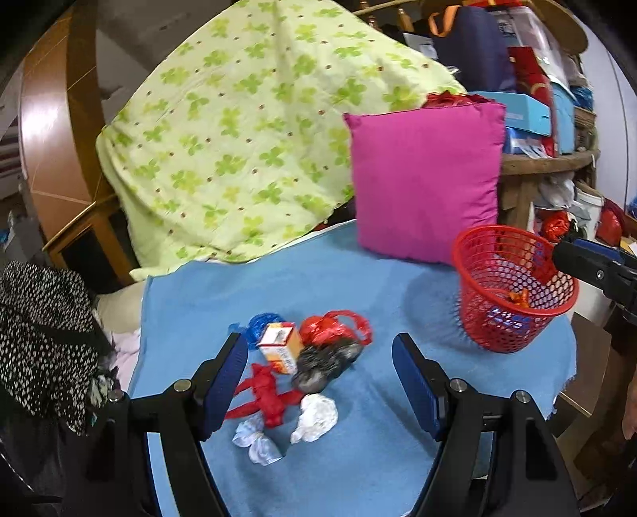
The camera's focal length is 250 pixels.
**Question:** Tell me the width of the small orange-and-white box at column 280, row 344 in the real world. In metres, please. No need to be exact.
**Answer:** roughly 0.06 metres

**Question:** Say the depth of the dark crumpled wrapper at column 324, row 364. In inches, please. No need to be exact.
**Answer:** The depth is 13 inches.

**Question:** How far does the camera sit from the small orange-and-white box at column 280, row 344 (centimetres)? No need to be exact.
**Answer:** 35 centimetres, roughly.

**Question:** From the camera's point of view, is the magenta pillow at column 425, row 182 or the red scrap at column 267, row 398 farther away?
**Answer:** Probably the magenta pillow.

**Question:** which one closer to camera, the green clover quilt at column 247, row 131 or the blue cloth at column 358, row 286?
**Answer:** The blue cloth is closest.

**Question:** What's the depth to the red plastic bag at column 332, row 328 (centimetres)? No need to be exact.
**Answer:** Around 39 centimetres.

